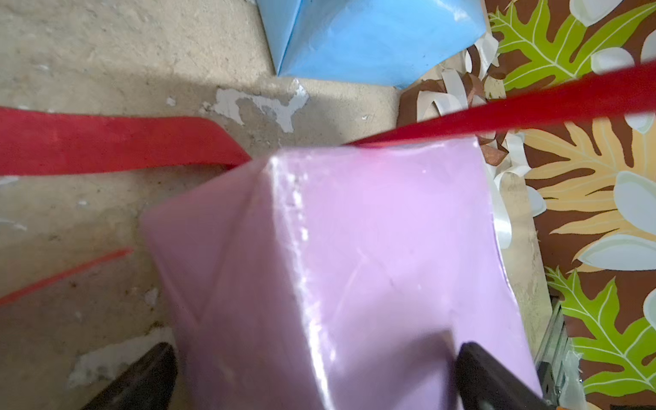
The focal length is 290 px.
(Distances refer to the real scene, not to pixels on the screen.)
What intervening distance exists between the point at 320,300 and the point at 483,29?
0.208 metres

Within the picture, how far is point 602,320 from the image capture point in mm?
548

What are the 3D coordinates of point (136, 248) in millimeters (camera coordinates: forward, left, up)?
(103, 70, -15)

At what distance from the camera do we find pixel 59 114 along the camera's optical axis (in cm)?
9.2

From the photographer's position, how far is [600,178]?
0.525m

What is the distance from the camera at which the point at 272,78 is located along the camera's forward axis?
0.520 ft

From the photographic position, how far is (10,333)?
79 mm

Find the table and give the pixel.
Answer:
(83,222)

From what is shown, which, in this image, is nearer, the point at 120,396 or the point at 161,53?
the point at 120,396

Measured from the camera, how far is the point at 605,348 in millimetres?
549

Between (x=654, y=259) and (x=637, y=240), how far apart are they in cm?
3.4

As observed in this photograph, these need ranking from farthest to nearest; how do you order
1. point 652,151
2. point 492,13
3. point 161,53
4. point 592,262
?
1. point 492,13
2. point 592,262
3. point 652,151
4. point 161,53

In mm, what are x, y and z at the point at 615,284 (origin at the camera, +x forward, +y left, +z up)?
(529, -511, -131)

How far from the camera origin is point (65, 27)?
0.318 ft

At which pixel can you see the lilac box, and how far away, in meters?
(356, 255), 0.070 meters

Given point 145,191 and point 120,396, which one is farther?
point 145,191

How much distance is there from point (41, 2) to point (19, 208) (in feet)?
0.217

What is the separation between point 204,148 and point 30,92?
55mm

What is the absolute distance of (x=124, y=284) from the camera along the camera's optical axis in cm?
9.9
